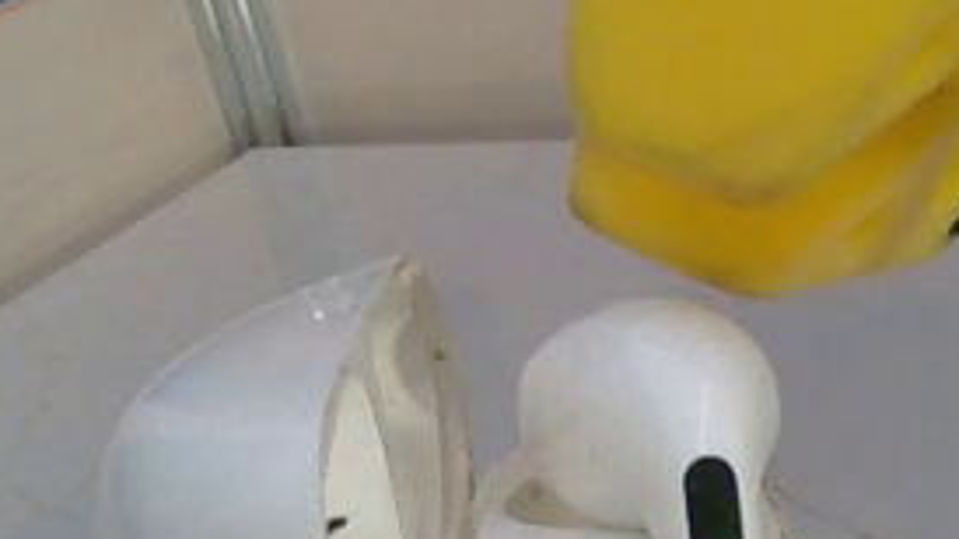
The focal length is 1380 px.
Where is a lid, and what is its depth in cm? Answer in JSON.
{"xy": [285, 477], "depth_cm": 6.5}
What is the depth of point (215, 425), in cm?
6.9
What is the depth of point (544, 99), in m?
0.800
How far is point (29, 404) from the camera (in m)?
0.563
